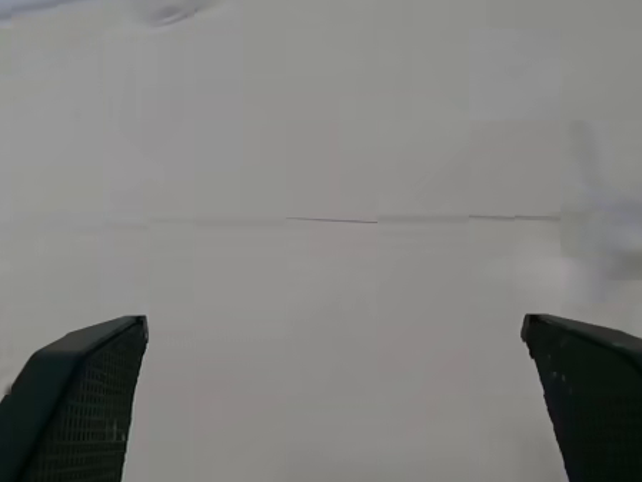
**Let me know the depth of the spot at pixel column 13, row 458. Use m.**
0.056 metres

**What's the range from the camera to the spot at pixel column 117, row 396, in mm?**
83 millimetres

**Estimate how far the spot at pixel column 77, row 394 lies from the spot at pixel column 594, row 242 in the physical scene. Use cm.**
22.1 centimetres

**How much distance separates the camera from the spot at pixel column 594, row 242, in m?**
0.238 metres

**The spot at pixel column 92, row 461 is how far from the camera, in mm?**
71 millimetres

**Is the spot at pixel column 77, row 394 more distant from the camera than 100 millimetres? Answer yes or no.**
no

